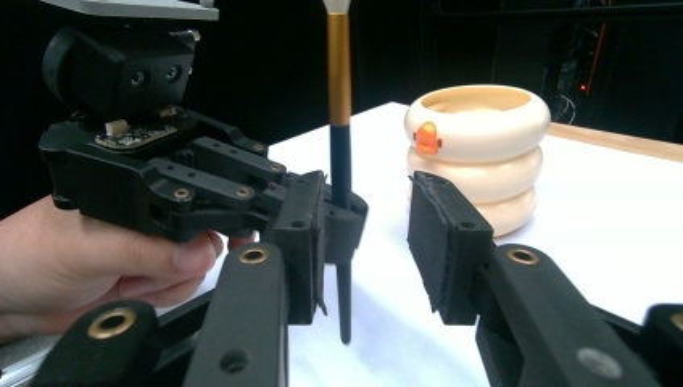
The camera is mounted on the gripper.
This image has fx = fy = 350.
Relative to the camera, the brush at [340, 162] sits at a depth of 13.1 centimeters.
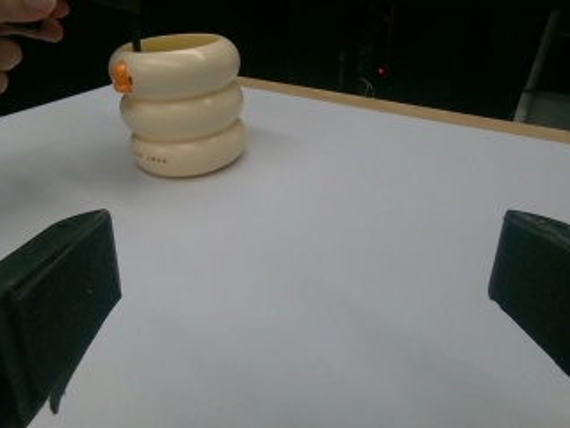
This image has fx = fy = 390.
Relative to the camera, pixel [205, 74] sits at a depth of 27.8 centimeters.
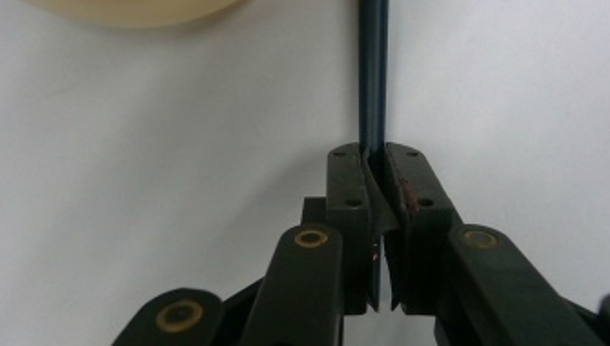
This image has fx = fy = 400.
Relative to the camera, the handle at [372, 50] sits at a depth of 9.9 centimeters.
